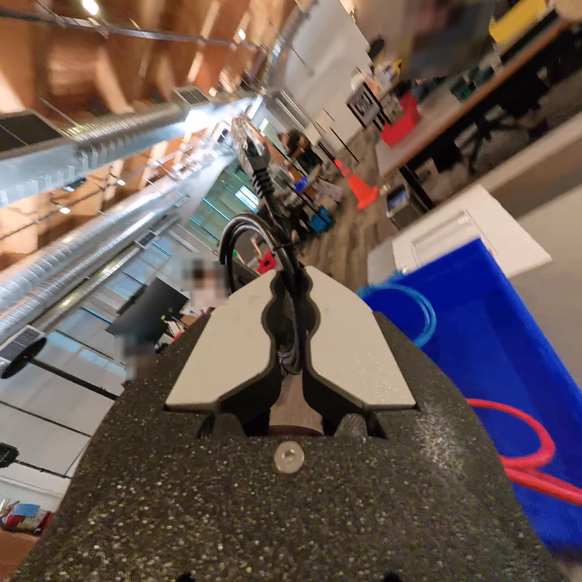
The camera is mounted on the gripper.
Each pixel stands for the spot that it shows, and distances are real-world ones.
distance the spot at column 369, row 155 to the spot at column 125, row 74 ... 4.10 metres
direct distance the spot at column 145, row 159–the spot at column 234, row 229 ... 5.94 metres
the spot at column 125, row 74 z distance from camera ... 2.87 metres
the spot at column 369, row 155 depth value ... 4.92 metres
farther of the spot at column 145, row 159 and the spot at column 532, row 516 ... The spot at column 145, row 159
